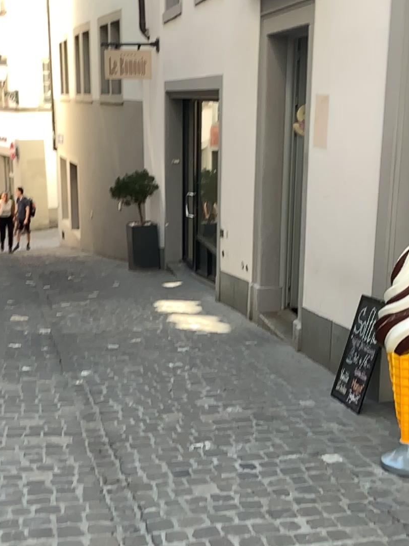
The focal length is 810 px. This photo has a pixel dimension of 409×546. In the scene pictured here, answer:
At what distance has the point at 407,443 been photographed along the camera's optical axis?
3.46m

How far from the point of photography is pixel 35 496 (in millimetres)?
3151

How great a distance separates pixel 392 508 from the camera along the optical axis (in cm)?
302

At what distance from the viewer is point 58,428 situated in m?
4.05

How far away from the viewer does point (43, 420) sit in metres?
4.17

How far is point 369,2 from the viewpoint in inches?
177

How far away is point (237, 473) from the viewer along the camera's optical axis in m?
3.41

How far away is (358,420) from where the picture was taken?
4107mm

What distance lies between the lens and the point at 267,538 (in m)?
2.79

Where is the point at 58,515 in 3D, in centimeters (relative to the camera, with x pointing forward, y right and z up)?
(298, -55, -91)
